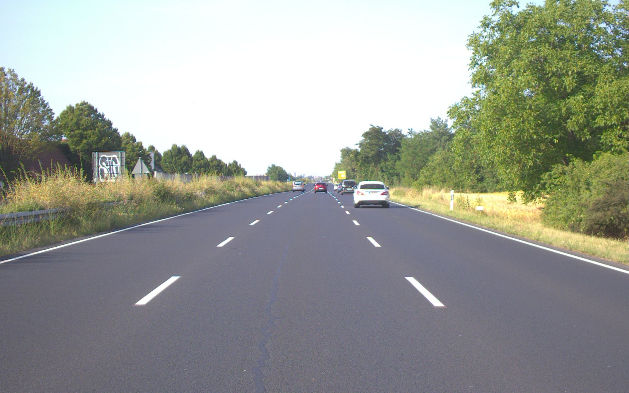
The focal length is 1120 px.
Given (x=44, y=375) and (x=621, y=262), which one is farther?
(x=621, y=262)

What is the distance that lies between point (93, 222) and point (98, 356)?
70.9 ft

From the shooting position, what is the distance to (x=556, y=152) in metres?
41.6

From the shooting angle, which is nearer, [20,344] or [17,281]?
[20,344]

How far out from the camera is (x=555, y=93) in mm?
42217

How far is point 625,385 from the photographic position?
27.0 feet

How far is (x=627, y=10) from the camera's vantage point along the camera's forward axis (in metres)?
41.1

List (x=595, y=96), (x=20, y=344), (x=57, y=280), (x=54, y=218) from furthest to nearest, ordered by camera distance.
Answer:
1. (x=595, y=96)
2. (x=54, y=218)
3. (x=57, y=280)
4. (x=20, y=344)

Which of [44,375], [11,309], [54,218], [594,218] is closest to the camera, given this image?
[44,375]

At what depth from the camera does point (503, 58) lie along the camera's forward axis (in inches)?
1711

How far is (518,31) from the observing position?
42.5 m

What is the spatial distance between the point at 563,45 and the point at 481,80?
3257mm

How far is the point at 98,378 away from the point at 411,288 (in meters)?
7.41

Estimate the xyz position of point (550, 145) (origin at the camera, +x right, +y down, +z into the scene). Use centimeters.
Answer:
(1005, -196, 4736)

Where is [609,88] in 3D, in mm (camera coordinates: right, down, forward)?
(10781, -3734, 40751)

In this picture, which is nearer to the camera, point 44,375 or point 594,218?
point 44,375

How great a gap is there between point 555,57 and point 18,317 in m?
33.0

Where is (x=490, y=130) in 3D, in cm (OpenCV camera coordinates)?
(645, -224, 4070)

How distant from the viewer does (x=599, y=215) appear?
32.4m

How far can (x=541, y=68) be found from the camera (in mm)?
41405

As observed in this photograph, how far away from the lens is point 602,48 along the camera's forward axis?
141 ft

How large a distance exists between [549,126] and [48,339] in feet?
107

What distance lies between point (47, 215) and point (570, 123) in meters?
21.3
